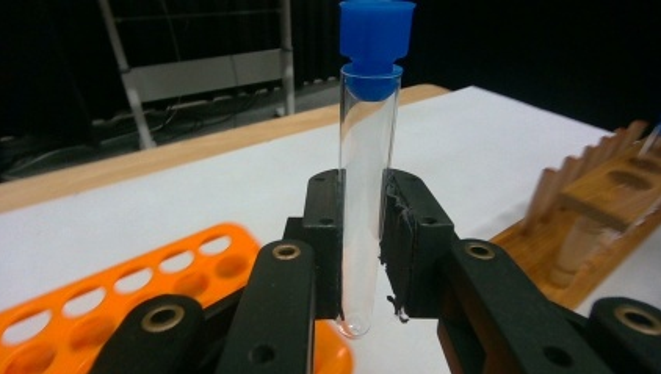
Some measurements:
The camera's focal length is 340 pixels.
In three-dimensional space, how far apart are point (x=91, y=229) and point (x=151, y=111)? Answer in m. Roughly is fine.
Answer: approximately 1.95 m
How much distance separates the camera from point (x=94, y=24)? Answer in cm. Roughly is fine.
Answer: approximately 167 cm
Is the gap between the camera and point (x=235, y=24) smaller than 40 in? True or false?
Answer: false
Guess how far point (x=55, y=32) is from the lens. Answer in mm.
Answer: approximately 1182 mm
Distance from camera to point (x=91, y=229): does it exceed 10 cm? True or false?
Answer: true
